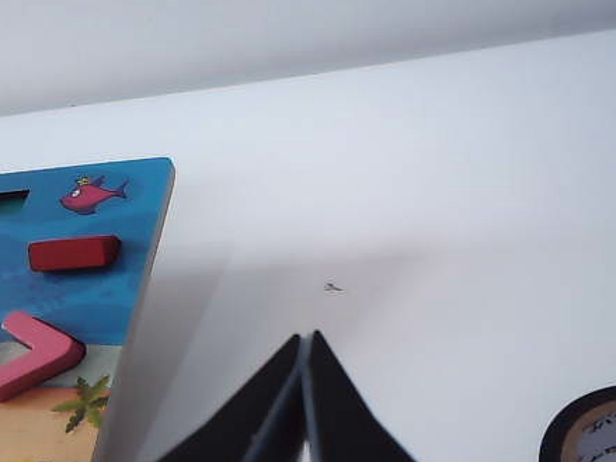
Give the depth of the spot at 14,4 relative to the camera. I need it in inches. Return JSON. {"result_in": 21.3}
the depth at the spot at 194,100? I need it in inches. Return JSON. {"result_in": 21.0}
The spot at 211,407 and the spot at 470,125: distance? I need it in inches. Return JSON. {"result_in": 9.6}
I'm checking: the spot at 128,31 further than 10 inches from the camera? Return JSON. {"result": true}
